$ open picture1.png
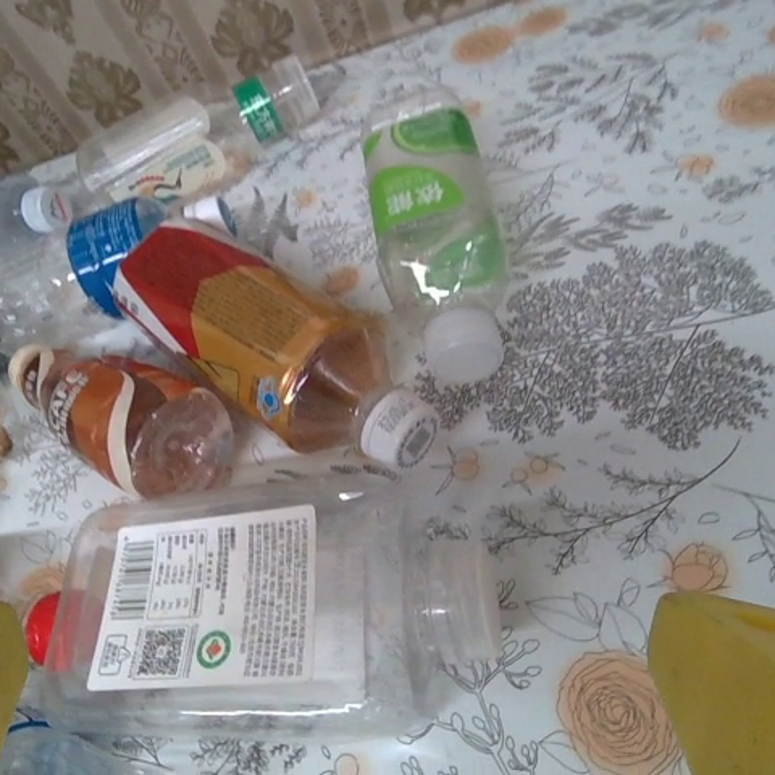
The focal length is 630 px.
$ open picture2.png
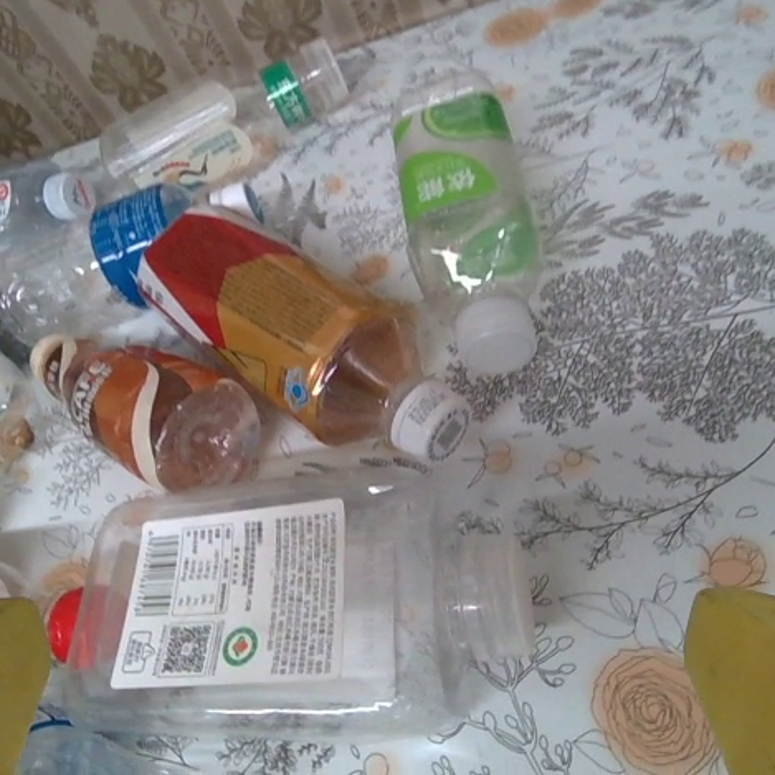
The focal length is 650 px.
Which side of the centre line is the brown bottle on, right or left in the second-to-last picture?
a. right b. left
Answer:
b
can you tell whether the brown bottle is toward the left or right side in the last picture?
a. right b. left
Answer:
b
